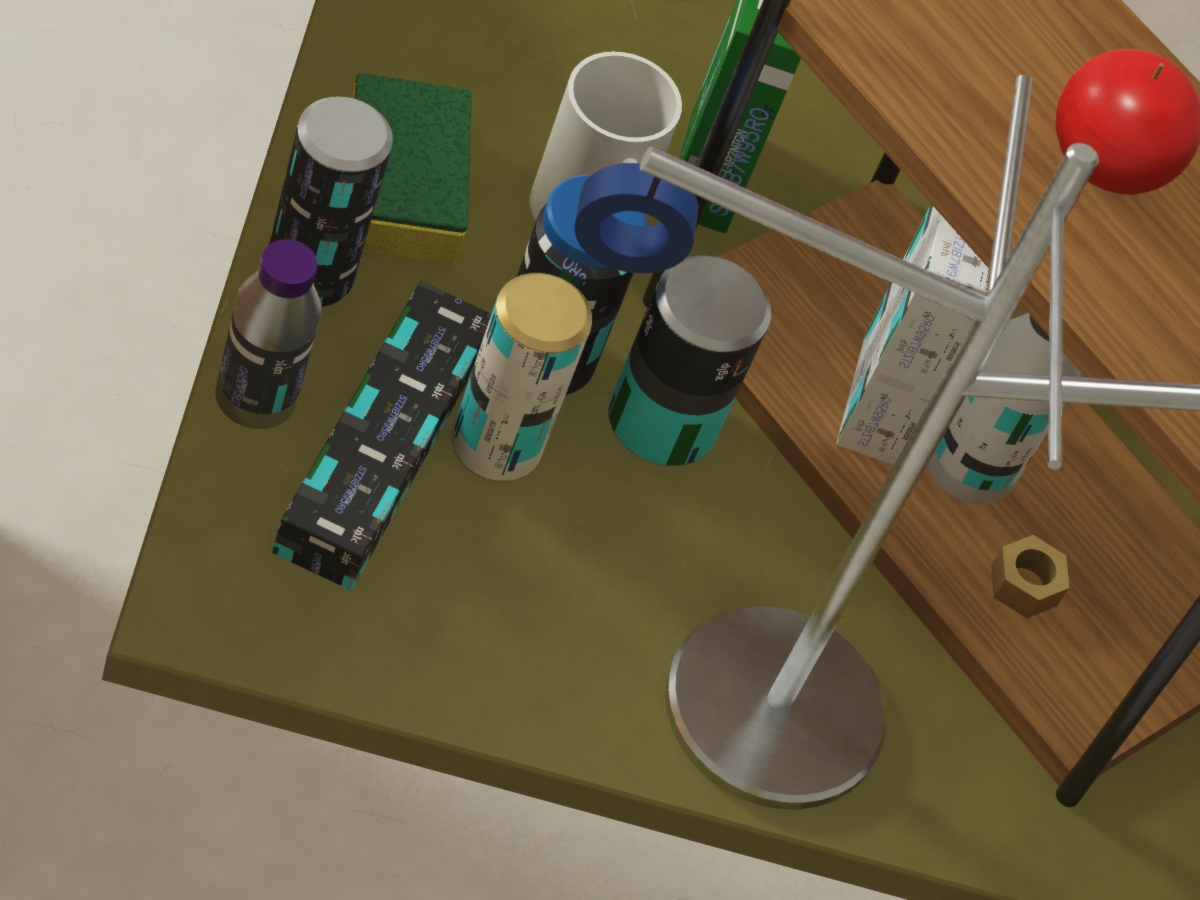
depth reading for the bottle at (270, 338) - 1.70 metres
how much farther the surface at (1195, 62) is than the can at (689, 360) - 1.70 metres
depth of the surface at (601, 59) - 1.85 metres
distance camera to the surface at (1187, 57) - 3.43 metres
